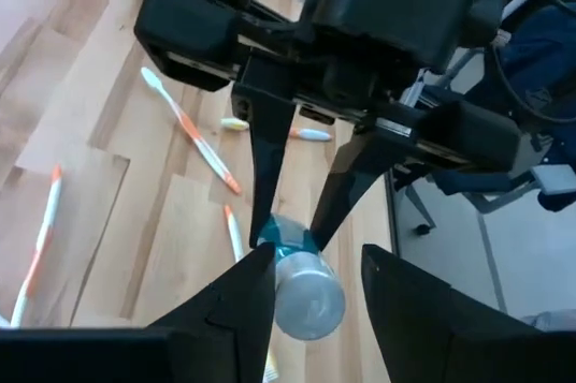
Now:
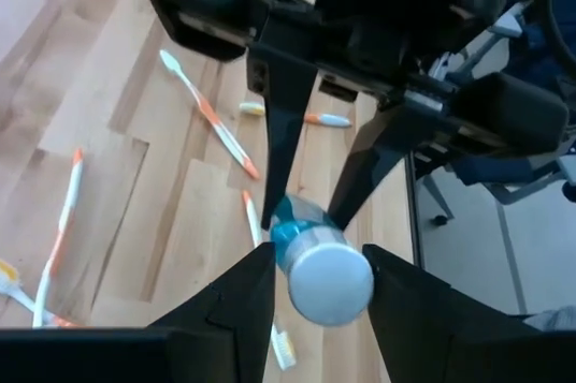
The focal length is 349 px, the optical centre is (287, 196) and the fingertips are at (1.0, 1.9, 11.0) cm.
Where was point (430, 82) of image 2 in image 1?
[399, 110]
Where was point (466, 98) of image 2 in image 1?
[432, 123]
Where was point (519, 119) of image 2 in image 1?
[478, 139]
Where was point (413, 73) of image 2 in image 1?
[383, 103]
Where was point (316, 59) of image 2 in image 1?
[295, 91]
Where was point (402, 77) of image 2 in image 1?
[373, 107]
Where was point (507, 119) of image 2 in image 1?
[469, 142]
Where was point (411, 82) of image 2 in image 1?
[381, 111]
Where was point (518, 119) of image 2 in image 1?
[477, 139]
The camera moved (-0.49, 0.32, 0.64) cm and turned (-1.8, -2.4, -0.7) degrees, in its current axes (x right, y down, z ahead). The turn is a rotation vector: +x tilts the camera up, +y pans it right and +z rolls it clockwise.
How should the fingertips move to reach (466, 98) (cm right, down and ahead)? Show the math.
Match in image 1: (432, 123)
Lens distortion: small, but the parallax is too slight for a reliable depth
Estimated depth ~ 16.3 cm
Right of the camera = (x - centre x) * depth / focal length = (466 - 287) * 16.3 / 349 = 8.4 cm
Down from the camera = (y - centre y) * depth / focal length = (98 - 196) * 16.3 / 349 = -4.6 cm
Offset = (right, down, depth) - fingertips = (8.4, -4.6, 16.3) - (1.0, 1.9, 11.0) = (7.4, -6.5, 5.3) cm
Between the fingers? no
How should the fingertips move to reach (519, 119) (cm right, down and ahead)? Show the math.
Match in image 1: (478, 139)
Lens distortion: small
Without the rotation = (478, 139) rotated by (1.8, 2.4, 0.7) degrees = (499, 129)
Parallax in x = 499 - 519 = -20 px
Pixels from centre = 499 - 287 = 212 px
Depth = (focal length * move right - pixels from centre * move ahead) / parallax = (349 * (-0.49) - 212 * 0.64) / (-20) = (-171.01 - 135.68) / (-20) = -306.69 / (-20) = 15.3 cm
Right of the camera = (x - centre x) * depth / focal length = (519 - 287) * 15.3 / 349 = 10.2 cm
Down from the camera = (y - centre y) * depth / focal length = (119 - 196) * 15.3 / 349 = -3.4 cm
Offset = (right, down, depth) - fingertips = (10.2, -3.4, 15.3) - (1.0, 1.9, 11.0) = (9.2, -5.3, 4.3) cm
Between the fingers? no
